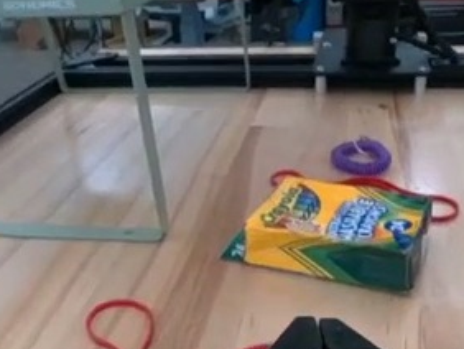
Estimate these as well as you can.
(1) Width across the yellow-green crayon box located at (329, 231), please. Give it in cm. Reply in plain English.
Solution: Looks like 10.1 centimetres.
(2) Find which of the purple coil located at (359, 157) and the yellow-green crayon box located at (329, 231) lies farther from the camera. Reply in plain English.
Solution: It would be the purple coil.
